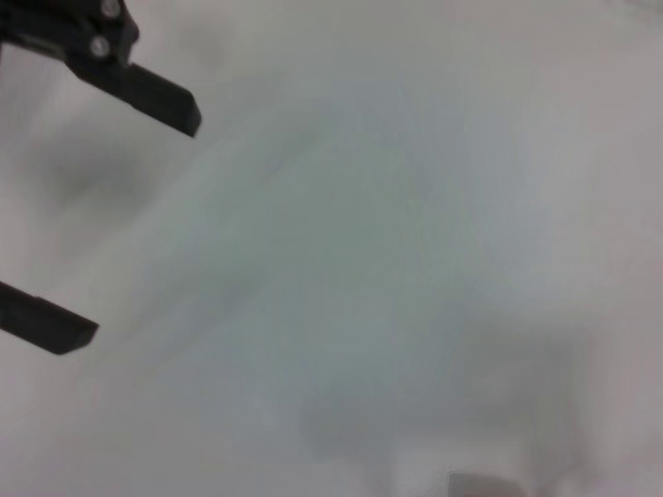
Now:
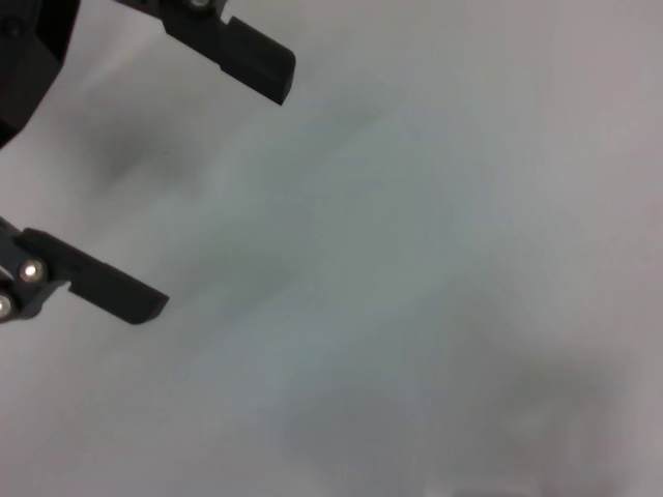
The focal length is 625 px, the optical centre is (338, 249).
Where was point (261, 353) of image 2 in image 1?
[231, 373]
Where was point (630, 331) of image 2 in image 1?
[559, 328]
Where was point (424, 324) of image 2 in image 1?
[375, 335]
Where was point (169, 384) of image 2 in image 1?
[151, 408]
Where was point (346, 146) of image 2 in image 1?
[295, 177]
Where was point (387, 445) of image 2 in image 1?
[350, 449]
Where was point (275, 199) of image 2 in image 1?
[234, 230]
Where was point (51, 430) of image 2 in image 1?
[48, 457]
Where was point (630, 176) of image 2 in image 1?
[549, 186]
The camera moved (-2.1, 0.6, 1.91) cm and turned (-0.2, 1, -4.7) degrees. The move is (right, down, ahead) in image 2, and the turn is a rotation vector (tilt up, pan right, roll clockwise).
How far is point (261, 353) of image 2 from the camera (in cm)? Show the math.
In image 1: (231, 373)
Lens distortion: small
Corrected for the turn = (231, 373) rotated by (0.2, -1, 4.7) degrees = (210, 361)
Shift in x = 210 − 261 = -51 px
Pixels from centre = 210 − 338 = -128 px
Depth = (focal length × move right − pixels from centre × move ahead) / shift = (625 × (-2.1) − (-128) × 1.91) / (-51) = (-1312.5 − (-244.48)) / (-51) = -1068.02 / (-51) = 20.9 cm
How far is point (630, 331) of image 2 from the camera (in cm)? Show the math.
In image 1: (559, 328)
Lens distortion: small
Corrected for the turn = (559, 328) rotated by (0.2, -1, 4.7) degrees = (540, 343)
Shift in x = 540 − 630 = -90 px
Pixels from centre = 540 − 338 = 202 px
Depth = (focal length × move right − pixels from centre × move ahead) / shift = (625 × (-2.1) − 202 × 1.91) / (-90) = (-1312.5 − 385.82) / (-90) = -1698.32 / (-90) = 18.9 cm
